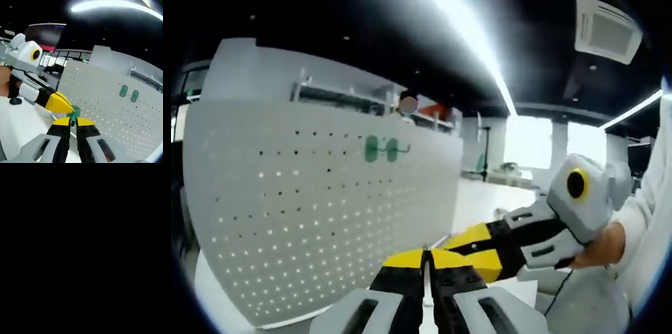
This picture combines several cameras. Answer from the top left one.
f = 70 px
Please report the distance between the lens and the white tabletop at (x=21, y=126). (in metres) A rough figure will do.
0.20 metres.

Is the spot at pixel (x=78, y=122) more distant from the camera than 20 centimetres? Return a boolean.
False

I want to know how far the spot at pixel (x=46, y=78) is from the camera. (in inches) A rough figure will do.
95 inches.

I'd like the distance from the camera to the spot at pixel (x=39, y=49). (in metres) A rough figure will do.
0.12 metres.

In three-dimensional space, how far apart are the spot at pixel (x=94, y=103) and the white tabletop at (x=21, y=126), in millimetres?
367 millimetres.

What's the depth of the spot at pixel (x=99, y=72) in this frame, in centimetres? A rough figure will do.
29 centimetres.

